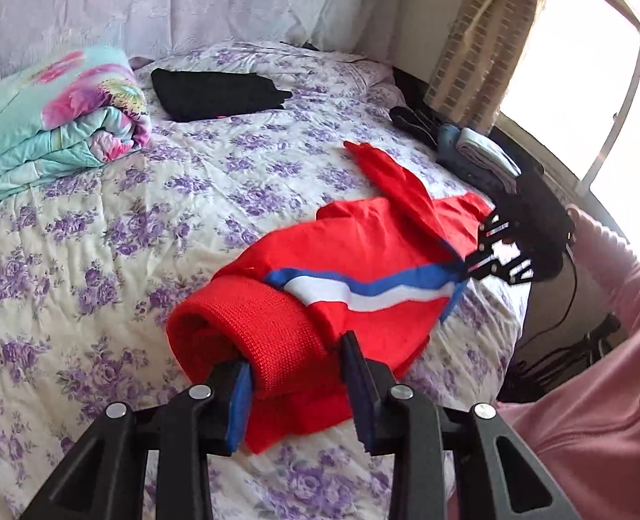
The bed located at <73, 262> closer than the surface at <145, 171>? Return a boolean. True
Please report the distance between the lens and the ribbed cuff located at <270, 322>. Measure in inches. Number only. 4.4
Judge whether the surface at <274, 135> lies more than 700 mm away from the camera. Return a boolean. False
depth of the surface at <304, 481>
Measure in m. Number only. 0.147
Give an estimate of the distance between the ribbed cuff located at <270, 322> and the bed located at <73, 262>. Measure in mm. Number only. 225
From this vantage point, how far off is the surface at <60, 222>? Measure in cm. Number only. 20.6
